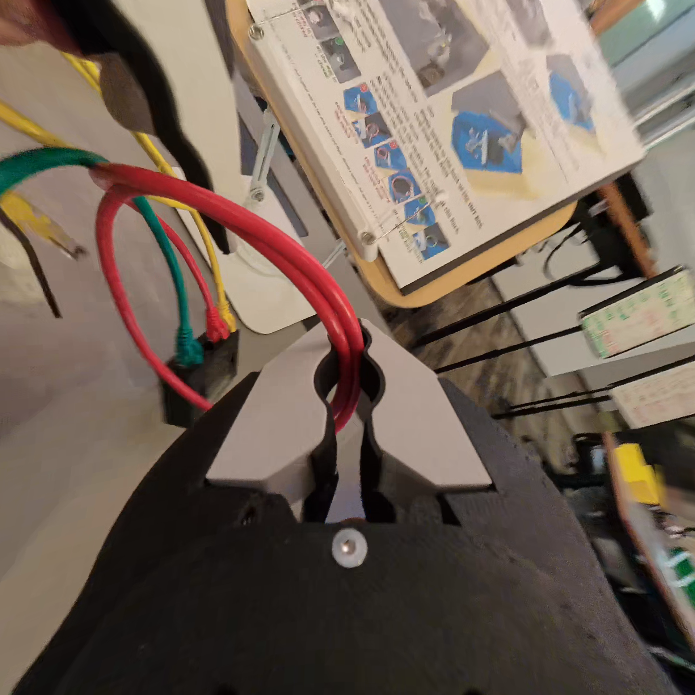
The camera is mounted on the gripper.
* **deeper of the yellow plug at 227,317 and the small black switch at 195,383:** The yellow plug.
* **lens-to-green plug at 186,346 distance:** 21.1 centimetres.
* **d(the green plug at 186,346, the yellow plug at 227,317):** 5.4 centimetres.
